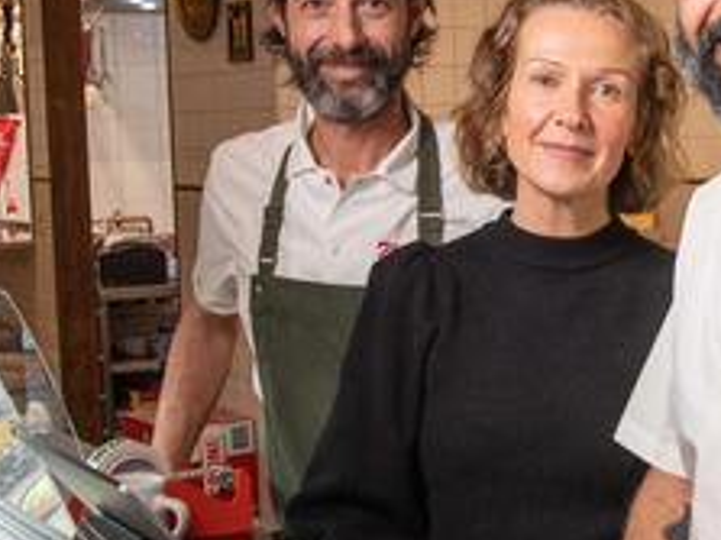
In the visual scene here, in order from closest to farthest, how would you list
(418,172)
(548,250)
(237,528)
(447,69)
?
1. (548,250)
2. (418,172)
3. (237,528)
4. (447,69)

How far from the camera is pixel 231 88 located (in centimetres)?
540

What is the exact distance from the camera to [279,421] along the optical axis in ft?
9.25

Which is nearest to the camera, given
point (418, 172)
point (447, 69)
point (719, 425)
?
point (719, 425)

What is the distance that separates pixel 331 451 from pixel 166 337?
5.17 meters

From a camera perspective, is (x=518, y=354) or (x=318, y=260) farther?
(x=318, y=260)

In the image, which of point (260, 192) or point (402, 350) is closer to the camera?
point (402, 350)

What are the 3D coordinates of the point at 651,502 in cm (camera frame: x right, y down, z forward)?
(34, 27, 177)

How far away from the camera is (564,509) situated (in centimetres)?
186

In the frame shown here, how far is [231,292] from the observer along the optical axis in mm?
3074

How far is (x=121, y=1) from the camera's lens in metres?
8.29

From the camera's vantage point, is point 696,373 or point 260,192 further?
point 260,192

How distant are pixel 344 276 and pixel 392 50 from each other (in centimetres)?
42

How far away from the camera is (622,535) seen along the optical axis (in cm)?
185

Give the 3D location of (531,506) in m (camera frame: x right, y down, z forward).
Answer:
(0.21, 0.29, 1.86)

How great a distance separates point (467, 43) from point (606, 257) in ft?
10.3

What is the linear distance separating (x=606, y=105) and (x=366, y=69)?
29.4 inches

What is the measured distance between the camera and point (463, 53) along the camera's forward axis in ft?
16.5

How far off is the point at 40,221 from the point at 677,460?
242 inches

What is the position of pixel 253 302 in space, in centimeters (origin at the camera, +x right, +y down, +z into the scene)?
(-19, 6, 289)

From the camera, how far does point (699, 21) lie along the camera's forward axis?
163cm

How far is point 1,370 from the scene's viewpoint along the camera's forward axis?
2.18 meters

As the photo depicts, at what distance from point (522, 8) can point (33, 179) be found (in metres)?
5.79
